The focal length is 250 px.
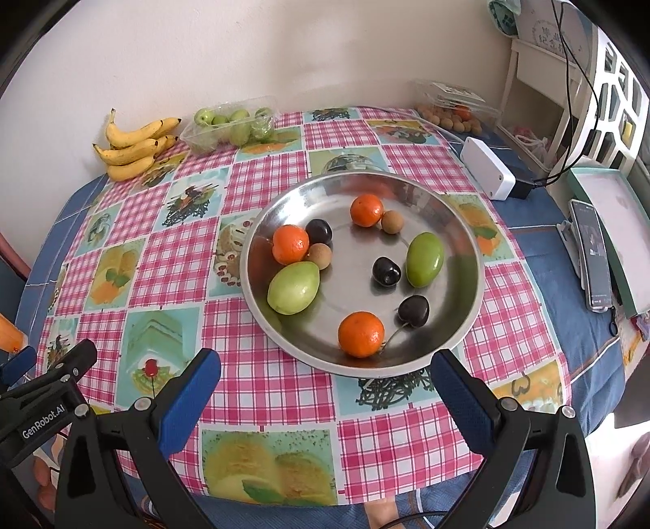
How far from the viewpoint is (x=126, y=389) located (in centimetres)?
18.9

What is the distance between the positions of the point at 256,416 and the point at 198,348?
0.288 feet

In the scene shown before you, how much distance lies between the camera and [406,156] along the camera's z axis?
0.347 meters

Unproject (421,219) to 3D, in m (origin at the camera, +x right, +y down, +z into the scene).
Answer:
(0.114, -0.069, 0.269)

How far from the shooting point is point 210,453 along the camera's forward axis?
0.160 metres

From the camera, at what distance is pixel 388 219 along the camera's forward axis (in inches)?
10.05

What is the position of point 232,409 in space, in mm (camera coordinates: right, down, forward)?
(-78, 112, 183)

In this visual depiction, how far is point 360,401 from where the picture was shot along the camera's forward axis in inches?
7.19

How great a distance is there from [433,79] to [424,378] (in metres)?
0.606

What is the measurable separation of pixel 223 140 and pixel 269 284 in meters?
0.332

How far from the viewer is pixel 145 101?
14.07 inches

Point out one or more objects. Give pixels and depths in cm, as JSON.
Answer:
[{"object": "steel bowl", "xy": [459, 227], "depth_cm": 23.3}, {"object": "stemmed dark cherry", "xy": [414, 310], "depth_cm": 20.2}, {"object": "tangerine", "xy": [361, 333], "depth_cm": 18.3}, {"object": "checked tablecloth", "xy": [284, 386], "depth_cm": 19.4}]

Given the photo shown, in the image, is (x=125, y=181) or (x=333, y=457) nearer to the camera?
(x=333, y=457)

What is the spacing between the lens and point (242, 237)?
0.924 ft

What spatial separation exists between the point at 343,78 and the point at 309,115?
121 millimetres

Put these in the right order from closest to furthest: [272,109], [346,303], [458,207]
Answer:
[346,303]
[458,207]
[272,109]

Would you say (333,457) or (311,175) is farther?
(311,175)

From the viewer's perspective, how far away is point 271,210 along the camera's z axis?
0.258m
